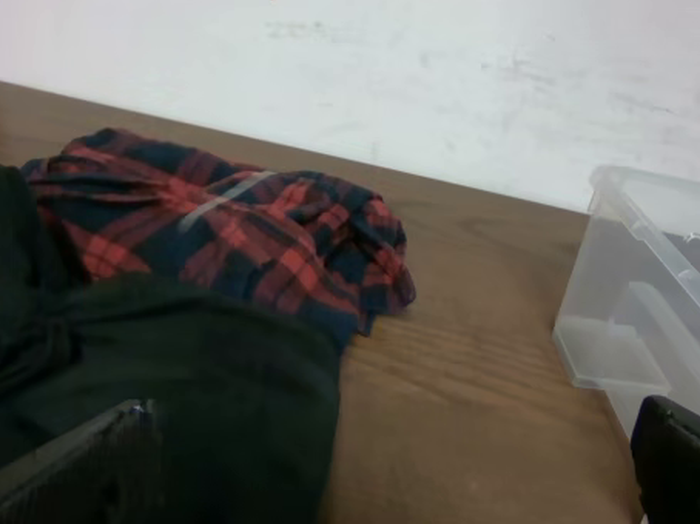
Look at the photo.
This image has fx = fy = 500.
Could the gripper sweep through the whole right half of the photo and hit the part of the dark garment at pixel <23, 349>? Answer: No
Which way should the dark garment at pixel <23, 349> slide to reach the farther side edge of the photo, right or left? Answer: Right
